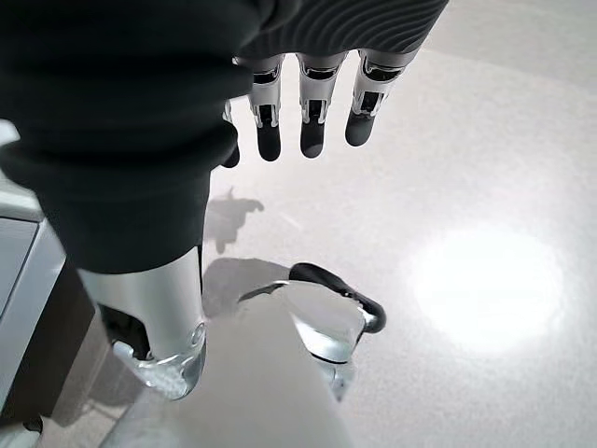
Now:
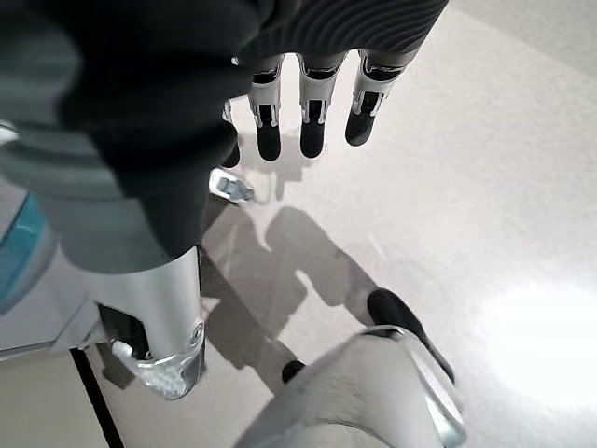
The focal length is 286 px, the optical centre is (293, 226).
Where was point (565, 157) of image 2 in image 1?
[395, 110]
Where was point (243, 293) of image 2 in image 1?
hidden
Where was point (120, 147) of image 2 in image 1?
on the gripper
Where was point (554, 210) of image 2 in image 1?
[403, 151]
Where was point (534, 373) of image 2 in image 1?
[441, 283]
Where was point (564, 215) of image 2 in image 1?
[411, 151]
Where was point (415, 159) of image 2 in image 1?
[290, 147]
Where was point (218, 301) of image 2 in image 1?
hidden
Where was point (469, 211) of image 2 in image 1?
[345, 174]
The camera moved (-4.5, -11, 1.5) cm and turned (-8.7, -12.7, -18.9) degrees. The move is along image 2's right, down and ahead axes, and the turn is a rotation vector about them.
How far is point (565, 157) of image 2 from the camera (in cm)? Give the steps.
Same point in image 1: (395, 110)
Lens distortion: small
Without the rotation = (395, 110) rotated by (8.7, 12.7, 18.9) degrees = (534, 97)
Parallax in y = 97 - 157 = -60 px
Pixels from centre = 97 - 226 = -129 px
Depth = (focal length * move down - pixels from centre * move ahead) / parallax = (286 * (-11) - (-129) * 1.5) / (-60) = (-3146 - (-193.5)) / (-60) = -2952.5 / (-60) = 49.2 cm
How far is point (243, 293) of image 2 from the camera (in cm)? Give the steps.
Same point in image 1: hidden, so can't triangulate
Estimated depth ~ 73.3 cm
